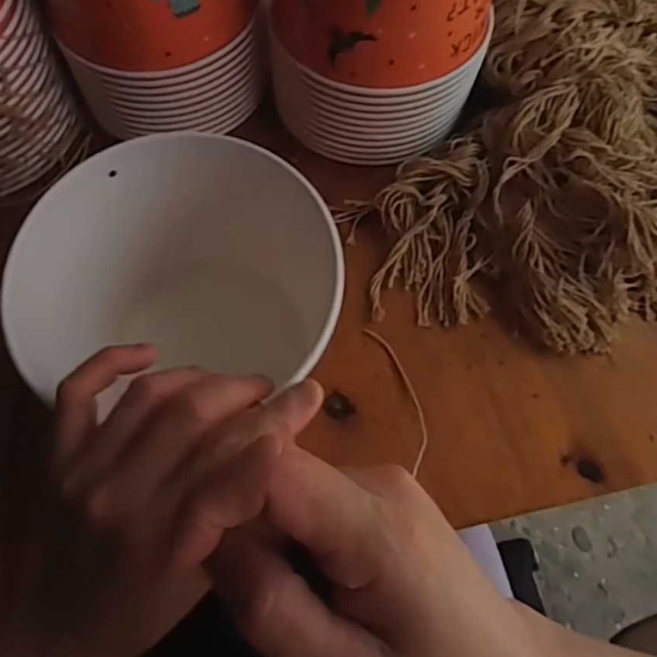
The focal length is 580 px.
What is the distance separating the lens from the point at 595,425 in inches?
15.55

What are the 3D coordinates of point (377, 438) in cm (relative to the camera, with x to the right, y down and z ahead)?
(3.0, 6.8, 38.7)

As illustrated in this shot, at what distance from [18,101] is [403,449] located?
35.7 centimetres

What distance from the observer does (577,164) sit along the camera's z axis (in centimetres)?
40.1

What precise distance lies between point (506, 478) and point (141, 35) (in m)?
0.371

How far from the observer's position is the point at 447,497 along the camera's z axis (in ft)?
1.234

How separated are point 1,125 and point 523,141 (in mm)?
371

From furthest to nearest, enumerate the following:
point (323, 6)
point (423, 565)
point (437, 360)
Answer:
point (437, 360) → point (323, 6) → point (423, 565)

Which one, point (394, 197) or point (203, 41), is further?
point (394, 197)

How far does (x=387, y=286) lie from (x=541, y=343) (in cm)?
10.9

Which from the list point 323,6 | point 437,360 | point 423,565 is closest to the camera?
point 423,565

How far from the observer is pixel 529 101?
41.3 centimetres

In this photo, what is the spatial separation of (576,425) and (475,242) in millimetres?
137

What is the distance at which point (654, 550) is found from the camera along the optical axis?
3.401 ft

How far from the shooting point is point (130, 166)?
0.312 m

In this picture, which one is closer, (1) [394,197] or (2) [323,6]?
(2) [323,6]

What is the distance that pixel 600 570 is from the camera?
1.012 meters

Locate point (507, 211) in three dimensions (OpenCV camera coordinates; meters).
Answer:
(0.125, -0.085, 0.413)

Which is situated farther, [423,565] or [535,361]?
[535,361]

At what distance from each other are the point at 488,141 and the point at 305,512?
13.96 inches

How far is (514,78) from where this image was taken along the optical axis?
42.4cm

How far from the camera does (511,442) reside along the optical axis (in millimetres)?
388

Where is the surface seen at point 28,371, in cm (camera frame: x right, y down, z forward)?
(-13.7, 1.9, 25.7)
